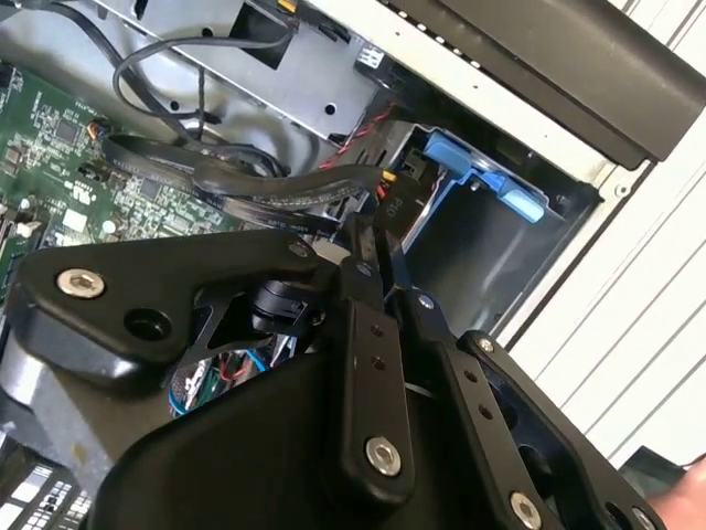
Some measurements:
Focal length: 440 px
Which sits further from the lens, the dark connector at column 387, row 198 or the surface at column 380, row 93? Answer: The surface at column 380, row 93.
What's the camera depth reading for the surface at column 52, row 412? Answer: Around 6.6 centimeters.
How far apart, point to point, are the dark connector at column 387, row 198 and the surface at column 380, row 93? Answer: Around 6.3 centimeters.
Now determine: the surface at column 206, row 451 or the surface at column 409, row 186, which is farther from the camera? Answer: The surface at column 409, row 186.
